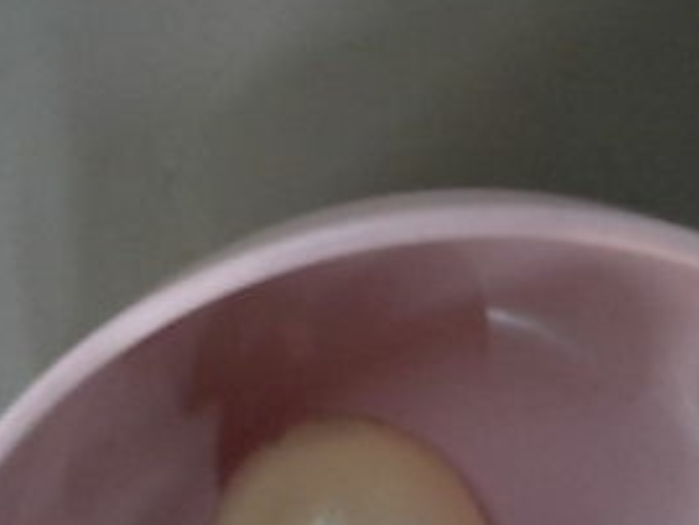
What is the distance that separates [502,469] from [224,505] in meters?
0.042

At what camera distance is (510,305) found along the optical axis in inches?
6.55

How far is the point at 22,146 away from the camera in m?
0.169

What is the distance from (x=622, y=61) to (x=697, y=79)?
1.1 cm

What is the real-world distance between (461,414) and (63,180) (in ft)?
0.217

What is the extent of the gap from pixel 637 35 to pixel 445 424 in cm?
6.2

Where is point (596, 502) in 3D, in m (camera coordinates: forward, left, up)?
(0.180, -0.037, -0.036)

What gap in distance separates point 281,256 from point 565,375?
0.070 meters

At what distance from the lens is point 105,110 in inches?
6.58

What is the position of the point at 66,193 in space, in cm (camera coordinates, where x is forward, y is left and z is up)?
(17.1, 4.0, 1.0)

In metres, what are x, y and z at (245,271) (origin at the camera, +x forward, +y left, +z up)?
(0.116, 0.010, -0.001)

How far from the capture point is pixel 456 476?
0.173 meters

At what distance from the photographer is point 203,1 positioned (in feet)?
0.533

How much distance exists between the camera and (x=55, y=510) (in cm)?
15.4

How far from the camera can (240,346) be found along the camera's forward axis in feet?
0.540

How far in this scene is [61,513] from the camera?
156 millimetres

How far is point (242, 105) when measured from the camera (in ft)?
0.548
